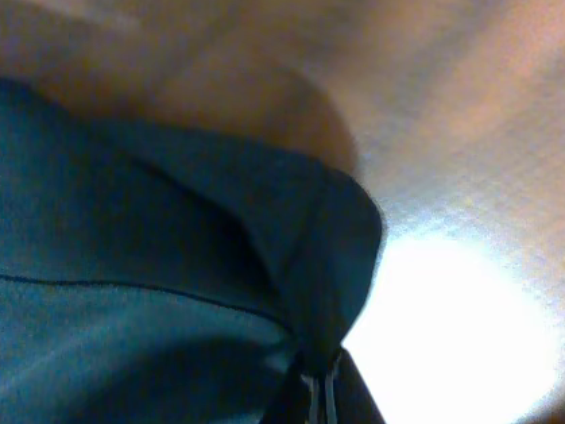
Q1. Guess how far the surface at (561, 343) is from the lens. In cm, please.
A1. 12.0

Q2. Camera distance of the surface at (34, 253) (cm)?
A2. 11.3

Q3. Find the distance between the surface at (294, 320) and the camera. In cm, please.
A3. 11.2

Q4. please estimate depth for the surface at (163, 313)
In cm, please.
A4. 11.6

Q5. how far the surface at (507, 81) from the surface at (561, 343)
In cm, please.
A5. 7.9

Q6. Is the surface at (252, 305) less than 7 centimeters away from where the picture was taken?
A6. no

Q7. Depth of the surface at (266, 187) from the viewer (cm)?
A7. 10.6

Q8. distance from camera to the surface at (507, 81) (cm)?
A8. 9.5

